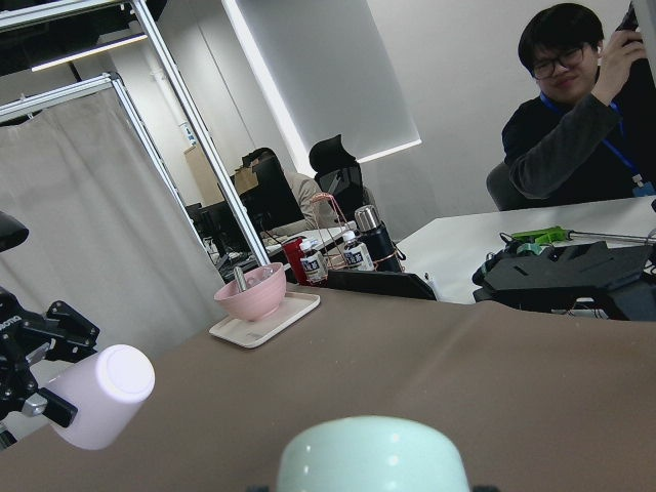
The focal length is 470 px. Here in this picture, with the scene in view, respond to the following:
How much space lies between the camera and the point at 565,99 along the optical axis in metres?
1.31

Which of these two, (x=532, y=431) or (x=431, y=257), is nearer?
(x=532, y=431)

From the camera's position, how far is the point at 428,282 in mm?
1114

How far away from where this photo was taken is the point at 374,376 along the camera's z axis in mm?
728

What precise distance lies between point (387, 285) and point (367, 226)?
266 mm

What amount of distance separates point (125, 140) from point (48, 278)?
58.5 centimetres

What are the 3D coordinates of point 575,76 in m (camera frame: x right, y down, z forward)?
(0.655, -0.447, 1.257)

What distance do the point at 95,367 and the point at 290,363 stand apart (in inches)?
19.50

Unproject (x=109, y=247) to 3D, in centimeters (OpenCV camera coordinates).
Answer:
(-83.1, 1.2, 179.0)

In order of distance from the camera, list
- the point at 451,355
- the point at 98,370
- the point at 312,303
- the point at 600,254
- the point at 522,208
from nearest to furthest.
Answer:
the point at 98,370, the point at 451,355, the point at 600,254, the point at 312,303, the point at 522,208

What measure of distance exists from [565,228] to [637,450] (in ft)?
2.92

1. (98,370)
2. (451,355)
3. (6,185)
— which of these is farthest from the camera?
(6,185)

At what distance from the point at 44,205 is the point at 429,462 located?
6.169 feet

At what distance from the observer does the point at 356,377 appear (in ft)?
2.46

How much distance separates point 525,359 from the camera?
0.61 m

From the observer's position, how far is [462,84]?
116.38 inches

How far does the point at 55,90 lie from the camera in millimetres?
1709

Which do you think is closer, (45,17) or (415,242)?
(45,17)

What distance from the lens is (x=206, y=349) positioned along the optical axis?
1.20 m

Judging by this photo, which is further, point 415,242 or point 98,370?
point 415,242

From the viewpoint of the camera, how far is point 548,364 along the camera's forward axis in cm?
58.0

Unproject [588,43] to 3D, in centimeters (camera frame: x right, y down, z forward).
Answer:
(67.9, -52.6, 123.6)

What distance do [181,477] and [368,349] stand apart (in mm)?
351
